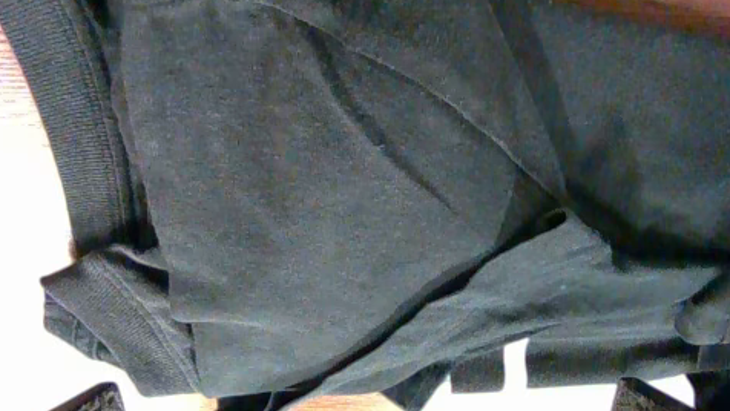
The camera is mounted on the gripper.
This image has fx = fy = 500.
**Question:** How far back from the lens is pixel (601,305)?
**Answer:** 0.200 m

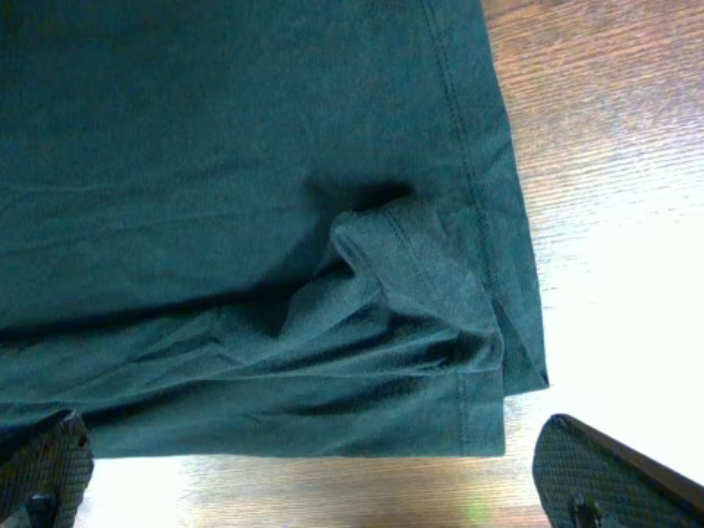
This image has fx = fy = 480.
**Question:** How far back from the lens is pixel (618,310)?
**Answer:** 0.260 m

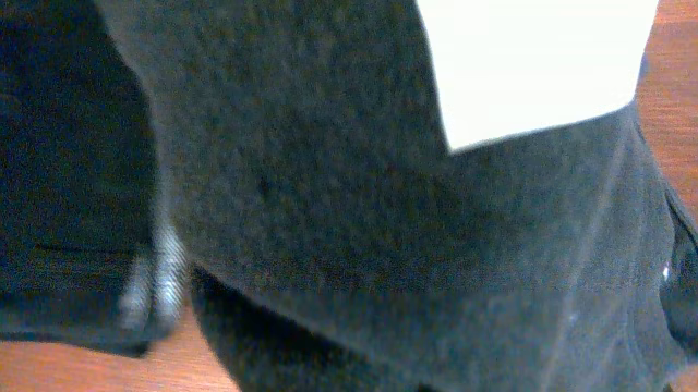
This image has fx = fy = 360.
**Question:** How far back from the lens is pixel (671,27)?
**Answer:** 0.202 m

